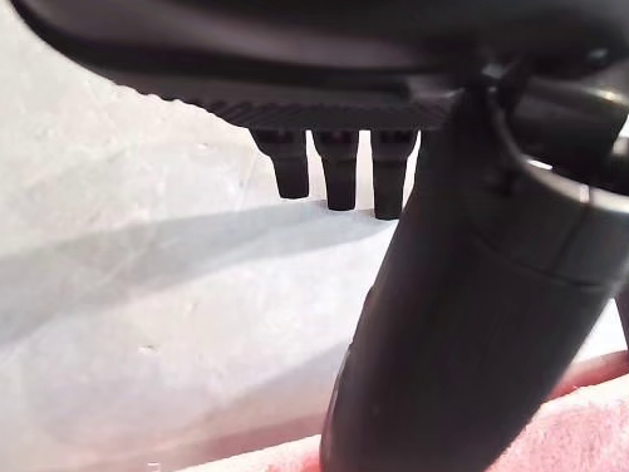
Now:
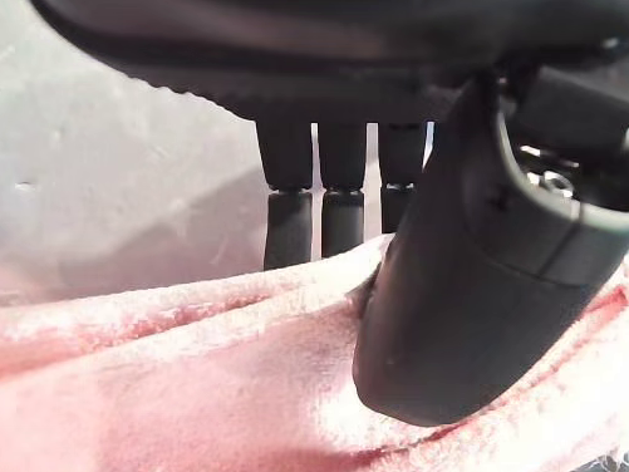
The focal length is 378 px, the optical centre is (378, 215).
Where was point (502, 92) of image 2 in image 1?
on the gripper
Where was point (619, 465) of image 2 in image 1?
out of view
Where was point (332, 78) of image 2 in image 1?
on the gripper
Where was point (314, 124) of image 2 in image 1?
on the gripper
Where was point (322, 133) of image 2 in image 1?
on the gripper
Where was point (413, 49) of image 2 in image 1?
on the gripper
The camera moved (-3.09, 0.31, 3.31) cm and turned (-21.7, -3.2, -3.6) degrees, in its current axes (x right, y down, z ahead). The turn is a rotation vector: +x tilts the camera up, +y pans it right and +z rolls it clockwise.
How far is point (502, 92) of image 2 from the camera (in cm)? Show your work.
Same point in image 1: it moves with the camera, so can't triangulate
Depth by eye ≈ 6.5 cm
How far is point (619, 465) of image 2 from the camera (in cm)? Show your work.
Same point in image 1: out of view, so can't triangulate
Depth by eye ≈ 11.8 cm
